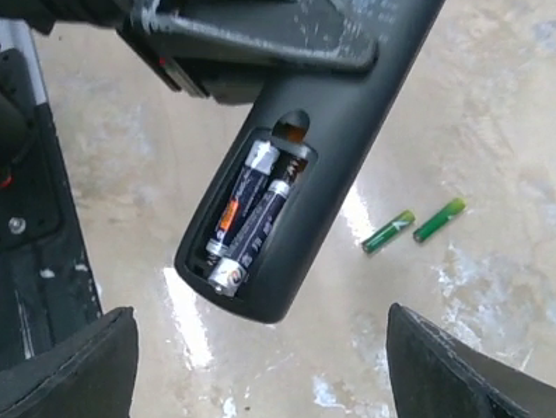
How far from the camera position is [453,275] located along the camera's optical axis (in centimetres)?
40.2

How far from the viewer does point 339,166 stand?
0.189 meters

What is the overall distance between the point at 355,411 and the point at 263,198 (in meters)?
0.243

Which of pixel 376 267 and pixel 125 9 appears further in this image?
pixel 376 267

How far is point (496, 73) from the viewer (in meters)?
0.460

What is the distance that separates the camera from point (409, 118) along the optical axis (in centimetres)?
45.5

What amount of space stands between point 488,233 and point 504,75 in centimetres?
13.8

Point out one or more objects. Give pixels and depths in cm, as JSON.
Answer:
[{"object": "remote control", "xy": [341, 114], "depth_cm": 19.1}]

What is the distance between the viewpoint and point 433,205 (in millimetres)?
424

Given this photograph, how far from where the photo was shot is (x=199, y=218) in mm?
192

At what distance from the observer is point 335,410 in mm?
377

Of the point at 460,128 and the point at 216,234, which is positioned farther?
the point at 460,128

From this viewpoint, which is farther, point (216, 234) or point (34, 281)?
point (34, 281)

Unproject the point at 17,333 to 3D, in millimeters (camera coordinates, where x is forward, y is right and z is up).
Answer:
(422, -206, -98)

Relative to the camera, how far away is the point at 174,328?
0.415 m

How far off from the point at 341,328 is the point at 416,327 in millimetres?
284

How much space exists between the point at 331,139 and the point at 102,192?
1.069 feet

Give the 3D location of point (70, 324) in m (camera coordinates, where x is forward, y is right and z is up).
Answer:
(0.423, -0.163, -0.091)
